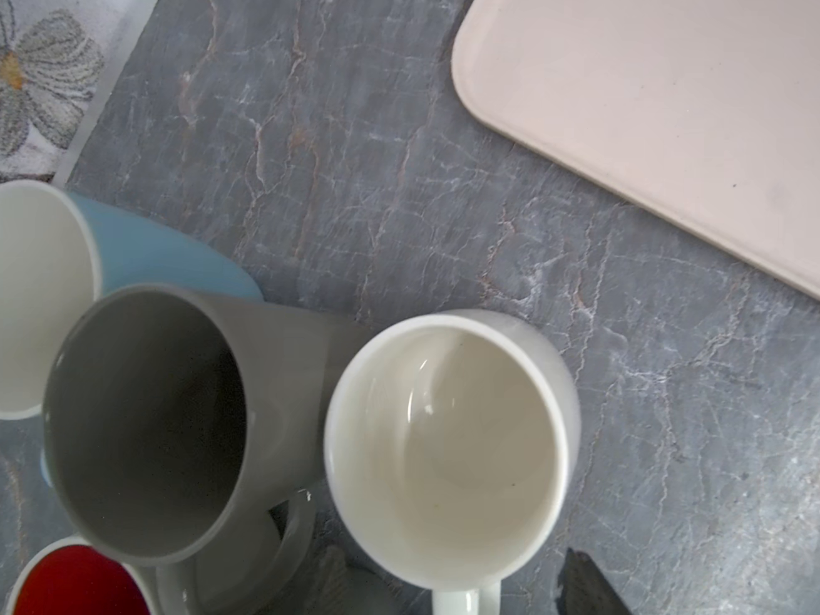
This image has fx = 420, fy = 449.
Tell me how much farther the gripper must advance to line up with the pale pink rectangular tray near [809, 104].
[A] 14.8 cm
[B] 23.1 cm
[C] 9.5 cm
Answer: A
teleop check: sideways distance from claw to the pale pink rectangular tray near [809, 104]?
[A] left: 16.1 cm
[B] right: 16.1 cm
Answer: B
